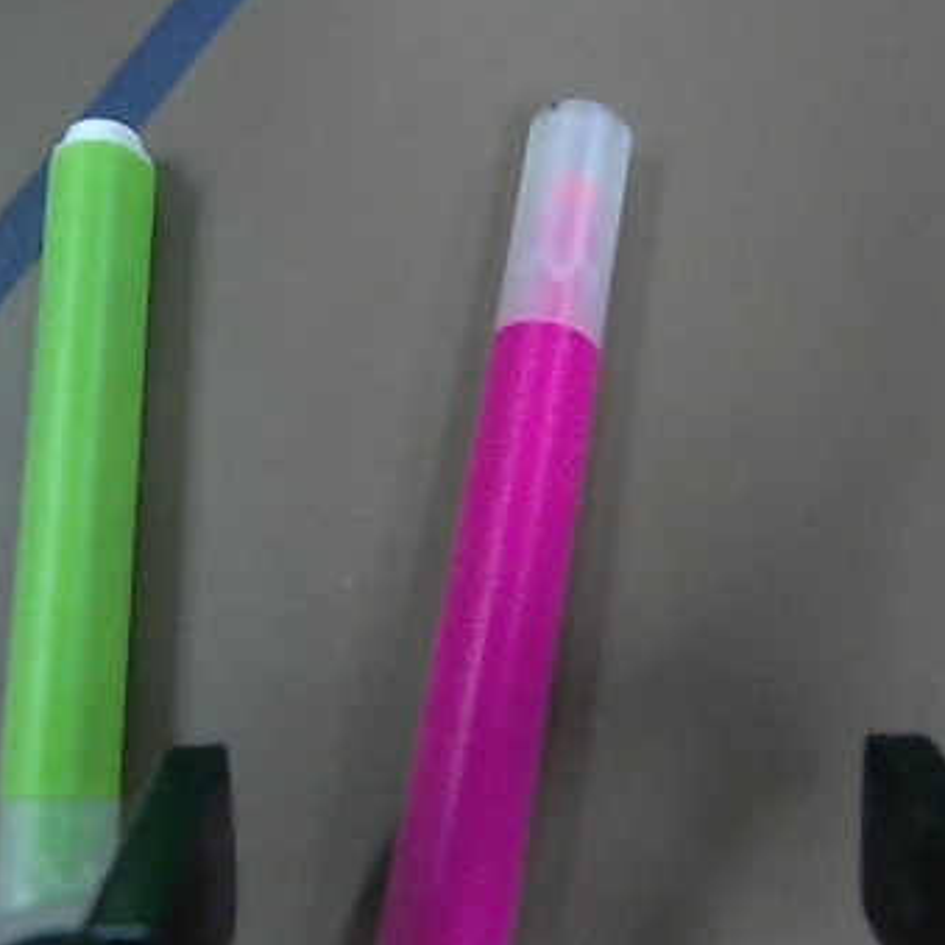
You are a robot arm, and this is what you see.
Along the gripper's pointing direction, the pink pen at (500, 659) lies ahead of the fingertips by 8 mm.
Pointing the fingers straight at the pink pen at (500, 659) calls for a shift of 5 mm left and 14 mm up.
